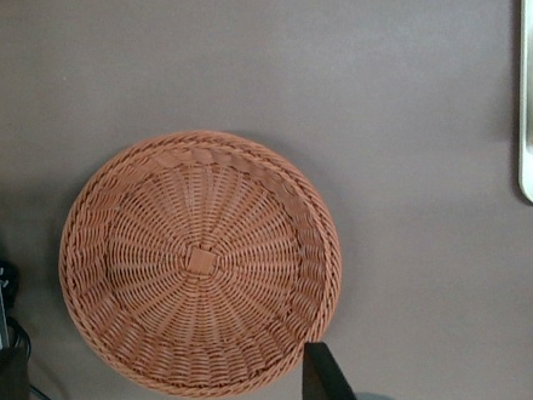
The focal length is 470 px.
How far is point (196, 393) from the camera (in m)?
0.515
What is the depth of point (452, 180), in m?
0.521
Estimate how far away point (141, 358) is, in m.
0.527
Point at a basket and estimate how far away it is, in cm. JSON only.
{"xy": [200, 261], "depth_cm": 53.2}
